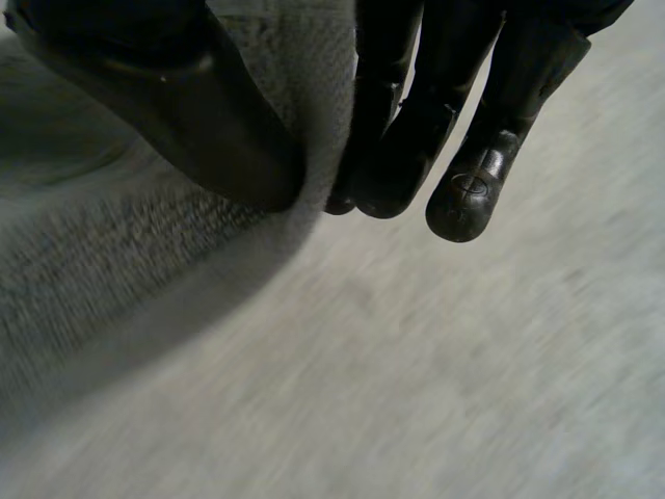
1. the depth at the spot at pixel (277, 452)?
about 50.0 centimeters
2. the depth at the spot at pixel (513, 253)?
about 60.1 centimeters
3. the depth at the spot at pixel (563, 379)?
about 57.0 centimeters
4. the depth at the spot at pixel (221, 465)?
about 48.8 centimeters
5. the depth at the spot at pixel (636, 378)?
about 58.5 centimeters
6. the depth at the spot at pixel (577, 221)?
about 62.7 centimeters
